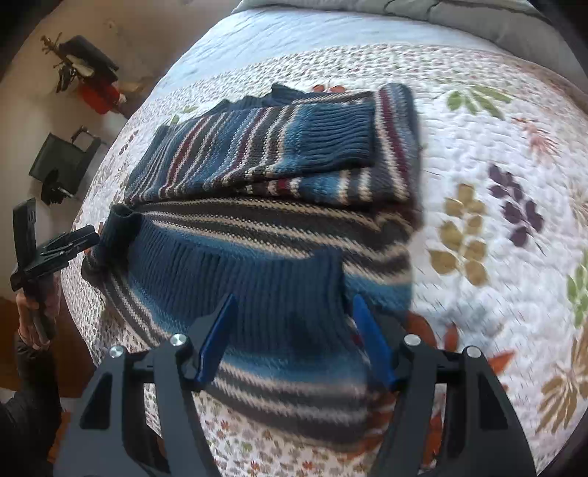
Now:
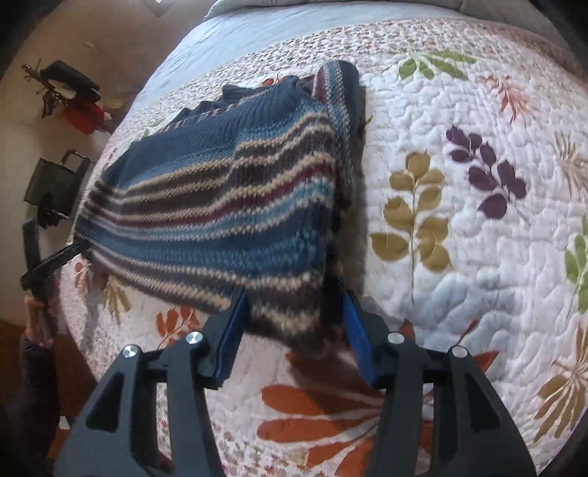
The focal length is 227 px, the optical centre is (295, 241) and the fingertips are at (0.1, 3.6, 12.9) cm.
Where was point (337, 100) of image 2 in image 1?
[404, 125]
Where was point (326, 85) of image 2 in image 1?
[393, 107]
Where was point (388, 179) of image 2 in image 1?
[442, 204]
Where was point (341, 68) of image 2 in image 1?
[404, 92]
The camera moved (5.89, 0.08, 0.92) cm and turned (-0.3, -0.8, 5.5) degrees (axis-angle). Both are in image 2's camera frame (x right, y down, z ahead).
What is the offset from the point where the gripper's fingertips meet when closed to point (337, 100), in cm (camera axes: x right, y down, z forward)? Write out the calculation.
Same point in image 1: (404, 125)
Lens distortion: too large to triangulate
Depth by eye ≈ 16.7 cm
Right of the camera ≈ 3.7 cm
Down from the camera ≈ -12.2 cm
From the fingertips = (right, down, depth) - fingertips = (3.7, -12.2, 16.7) - (0.1, 3.6, 12.9) = (3.6, -15.8, 3.8) cm
Between the fingers? no
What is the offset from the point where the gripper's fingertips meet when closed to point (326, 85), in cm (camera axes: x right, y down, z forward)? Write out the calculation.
Same point in image 1: (393, 107)
Lens distortion: too large to triangulate
Depth by eye ≈ 17.3 cm
Right of the camera ≈ 2.9 cm
Down from the camera ≈ -14.6 cm
From the fingertips = (right, down, depth) - fingertips = (2.9, -14.6, 17.3) - (0.1, 3.6, 12.9) = (2.8, -18.2, 4.4) cm
Between the fingers? no
